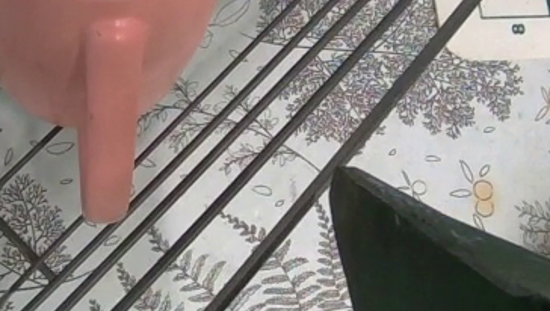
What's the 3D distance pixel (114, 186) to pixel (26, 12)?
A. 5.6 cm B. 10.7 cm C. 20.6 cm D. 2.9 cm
A.
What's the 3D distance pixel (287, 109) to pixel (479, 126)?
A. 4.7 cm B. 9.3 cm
B.
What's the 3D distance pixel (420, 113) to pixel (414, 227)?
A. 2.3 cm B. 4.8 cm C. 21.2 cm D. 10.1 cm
C.
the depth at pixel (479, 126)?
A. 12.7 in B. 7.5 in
A.
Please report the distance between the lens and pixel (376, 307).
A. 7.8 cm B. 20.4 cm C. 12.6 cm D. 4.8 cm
C.
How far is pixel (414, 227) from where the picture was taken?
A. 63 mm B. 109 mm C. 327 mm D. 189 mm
B.
